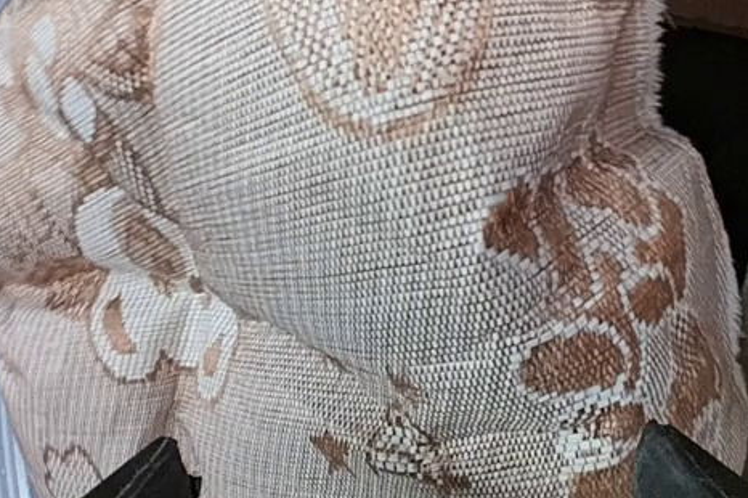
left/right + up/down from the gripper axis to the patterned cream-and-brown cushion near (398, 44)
Move the gripper 0.003 meters to the left and 0.068 meters up.

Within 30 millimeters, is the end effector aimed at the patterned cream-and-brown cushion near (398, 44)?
no

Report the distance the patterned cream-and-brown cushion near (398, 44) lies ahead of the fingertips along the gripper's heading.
Looks like 0.047 meters.

